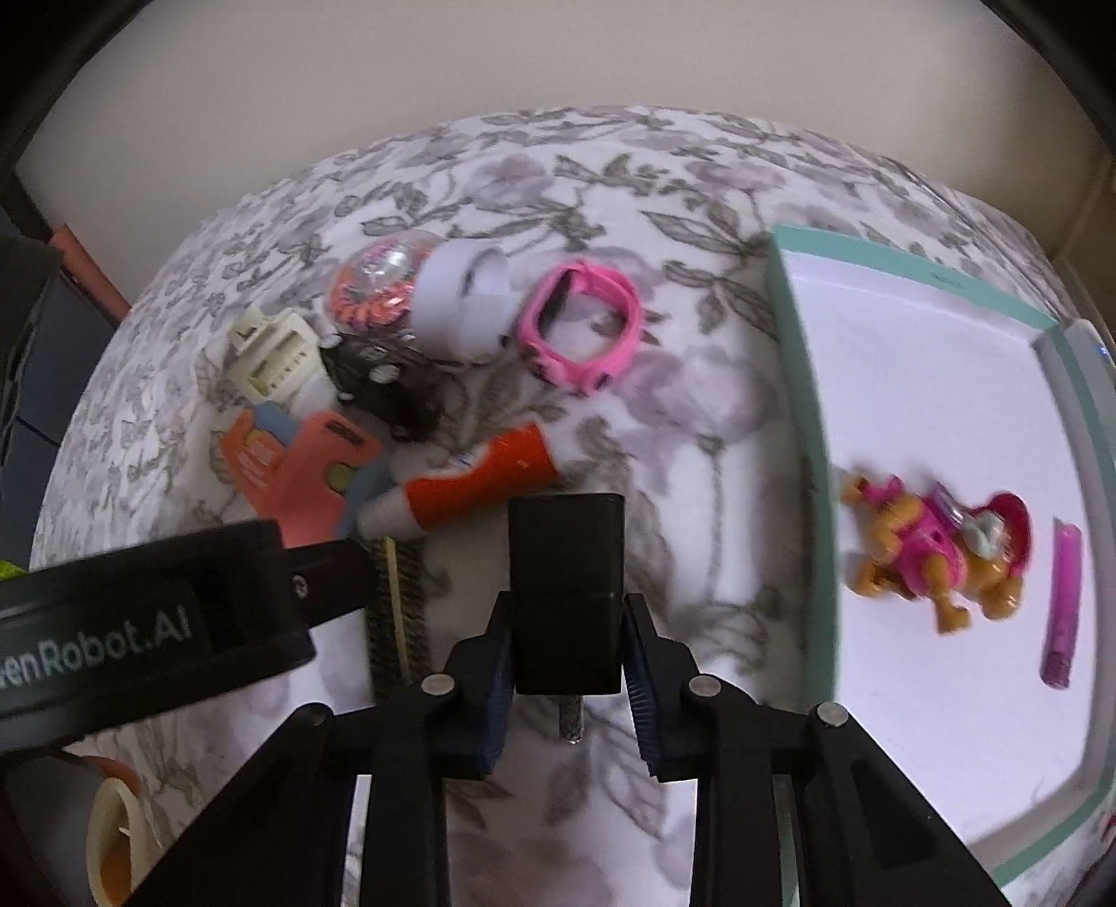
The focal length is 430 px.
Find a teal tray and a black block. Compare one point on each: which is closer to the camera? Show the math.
Teal tray: pixel (807, 432), depth: about 13.0 cm
Black block: pixel (565, 594), depth: about 9.5 cm
Comparison: 9.5 < 13.0
Answer: black block
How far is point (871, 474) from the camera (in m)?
0.134
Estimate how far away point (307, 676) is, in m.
0.139
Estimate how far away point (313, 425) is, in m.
0.139
